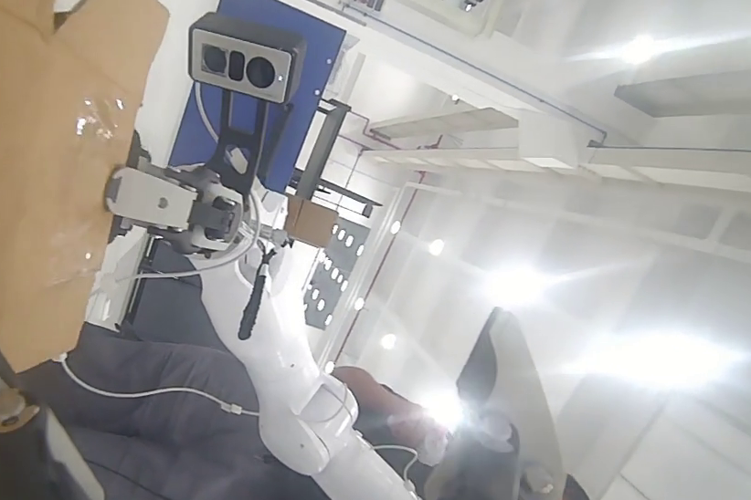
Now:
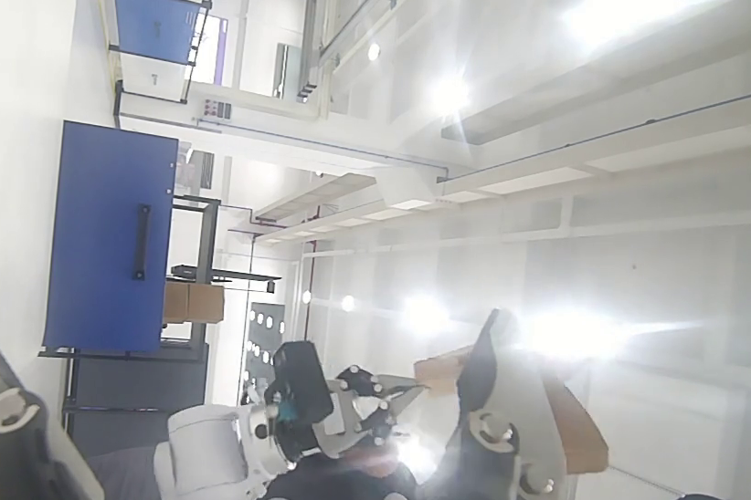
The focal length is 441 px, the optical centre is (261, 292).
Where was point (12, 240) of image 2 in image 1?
[146, 118]
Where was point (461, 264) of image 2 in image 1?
[577, 244]
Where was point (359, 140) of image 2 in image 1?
[516, 73]
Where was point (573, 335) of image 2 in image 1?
[668, 358]
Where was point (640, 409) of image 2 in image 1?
[704, 456]
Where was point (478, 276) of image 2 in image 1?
[590, 263]
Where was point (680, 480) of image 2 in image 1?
out of view
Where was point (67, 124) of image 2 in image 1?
out of view
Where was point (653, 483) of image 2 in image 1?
out of view
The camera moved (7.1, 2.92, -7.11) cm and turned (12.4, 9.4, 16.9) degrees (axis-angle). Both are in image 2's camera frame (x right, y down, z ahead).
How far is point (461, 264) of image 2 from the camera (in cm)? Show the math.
Match in image 1: (577, 244)
Lens distortion: too large to triangulate
Depth by eye ≈ 641.4 cm
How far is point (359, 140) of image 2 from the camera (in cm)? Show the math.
Match in image 1: (516, 73)
Lens distortion: too large to triangulate
Depth by eye ≈ 634.5 cm
